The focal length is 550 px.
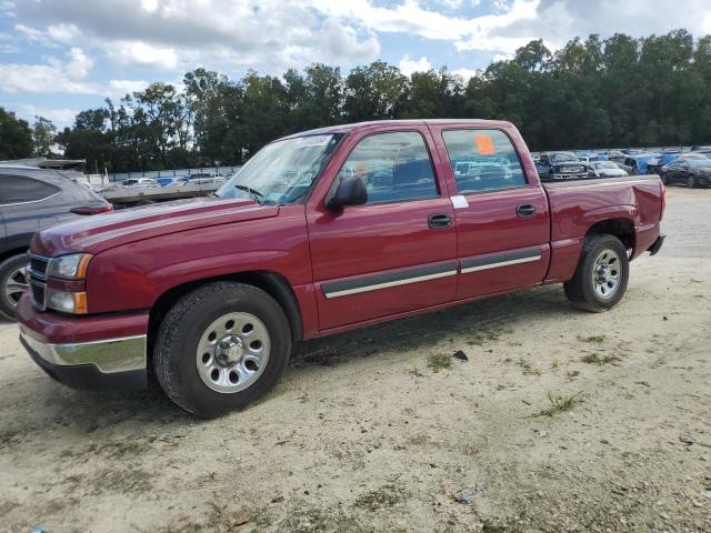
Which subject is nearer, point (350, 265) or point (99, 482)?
point (99, 482)

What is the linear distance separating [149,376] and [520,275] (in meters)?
3.10

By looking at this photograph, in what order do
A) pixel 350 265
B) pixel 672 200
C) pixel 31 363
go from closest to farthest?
pixel 350 265 → pixel 31 363 → pixel 672 200

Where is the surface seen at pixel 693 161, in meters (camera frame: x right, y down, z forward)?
(15.31, -4.75, 24.77)

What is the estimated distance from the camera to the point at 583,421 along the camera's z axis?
316 cm

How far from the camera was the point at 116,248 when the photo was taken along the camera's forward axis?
3.04m

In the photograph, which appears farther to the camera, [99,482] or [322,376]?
[322,376]

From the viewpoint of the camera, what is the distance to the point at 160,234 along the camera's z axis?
3158 mm

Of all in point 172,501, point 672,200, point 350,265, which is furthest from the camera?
point 672,200

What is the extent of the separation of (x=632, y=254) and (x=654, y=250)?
0.45 metres

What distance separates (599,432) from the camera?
9.96 feet

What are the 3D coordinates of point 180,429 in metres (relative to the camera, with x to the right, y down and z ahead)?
(-1.05, 0.98, 3.29)

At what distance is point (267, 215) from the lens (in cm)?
349

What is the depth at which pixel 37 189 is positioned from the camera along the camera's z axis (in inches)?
246

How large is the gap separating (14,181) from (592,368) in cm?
620

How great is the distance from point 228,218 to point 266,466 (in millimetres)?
1483

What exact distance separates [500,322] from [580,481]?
256 centimetres

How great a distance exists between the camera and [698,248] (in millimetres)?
8664

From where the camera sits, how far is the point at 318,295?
3.66 metres

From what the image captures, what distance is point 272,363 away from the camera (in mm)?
3518

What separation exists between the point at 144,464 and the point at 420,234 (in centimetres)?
232

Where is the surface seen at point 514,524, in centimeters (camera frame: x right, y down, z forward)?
(68, 111, 235)

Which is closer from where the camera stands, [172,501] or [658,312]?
[172,501]
